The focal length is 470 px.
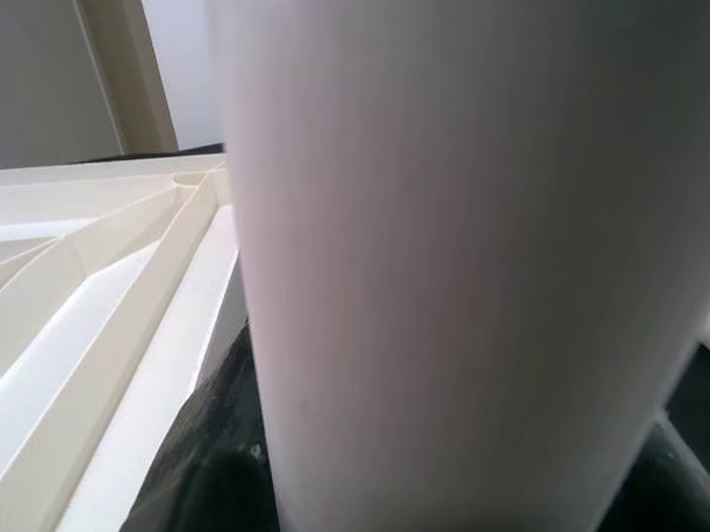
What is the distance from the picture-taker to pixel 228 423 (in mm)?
61

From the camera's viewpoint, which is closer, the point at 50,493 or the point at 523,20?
the point at 523,20

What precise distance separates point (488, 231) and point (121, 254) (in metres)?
0.31

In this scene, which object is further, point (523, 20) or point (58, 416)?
point (58, 416)

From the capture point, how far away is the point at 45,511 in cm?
13.3

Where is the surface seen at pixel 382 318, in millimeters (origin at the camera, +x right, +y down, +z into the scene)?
(3, 6, 50)

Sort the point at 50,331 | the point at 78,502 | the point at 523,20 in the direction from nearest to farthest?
the point at 523,20, the point at 78,502, the point at 50,331

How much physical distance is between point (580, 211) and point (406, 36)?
0.074ft

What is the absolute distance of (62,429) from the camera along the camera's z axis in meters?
0.16

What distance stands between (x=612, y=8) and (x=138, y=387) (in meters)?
0.19

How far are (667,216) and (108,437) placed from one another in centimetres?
17.1

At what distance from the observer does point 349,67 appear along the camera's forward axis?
4.3 centimetres

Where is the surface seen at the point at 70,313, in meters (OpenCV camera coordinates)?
(-0.150, 0.025, 0.248)

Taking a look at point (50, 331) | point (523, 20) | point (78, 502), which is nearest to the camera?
point (523, 20)

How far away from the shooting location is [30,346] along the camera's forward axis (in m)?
0.22

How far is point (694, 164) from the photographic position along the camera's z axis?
0.04 m

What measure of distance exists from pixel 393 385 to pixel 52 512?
0.13 m

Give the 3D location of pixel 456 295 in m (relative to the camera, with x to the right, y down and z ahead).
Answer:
(0.010, 0.003, 0.048)

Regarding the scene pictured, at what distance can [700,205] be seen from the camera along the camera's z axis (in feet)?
0.15

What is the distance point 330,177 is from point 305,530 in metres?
0.05

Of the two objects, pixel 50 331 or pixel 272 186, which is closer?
pixel 272 186

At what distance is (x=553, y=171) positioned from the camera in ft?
0.14

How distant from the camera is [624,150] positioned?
0.04 m
